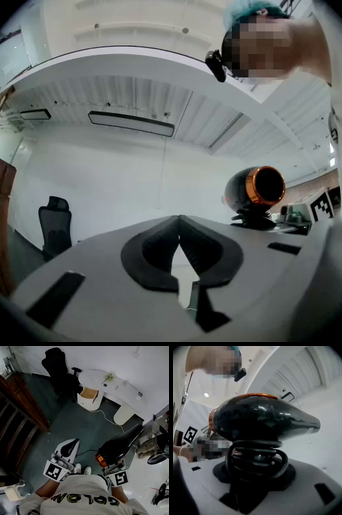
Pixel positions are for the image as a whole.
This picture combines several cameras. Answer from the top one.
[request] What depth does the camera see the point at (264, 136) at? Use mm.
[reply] 1428 mm, roughly.
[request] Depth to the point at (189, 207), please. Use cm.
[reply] The depth is 150.8 cm.
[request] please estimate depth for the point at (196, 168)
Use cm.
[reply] Its depth is about 178.9 cm.
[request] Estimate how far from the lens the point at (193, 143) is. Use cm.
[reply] I'd estimate 196.6 cm.
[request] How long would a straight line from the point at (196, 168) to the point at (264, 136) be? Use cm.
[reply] About 150.8 cm apart.
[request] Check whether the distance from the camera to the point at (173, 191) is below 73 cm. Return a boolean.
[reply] false
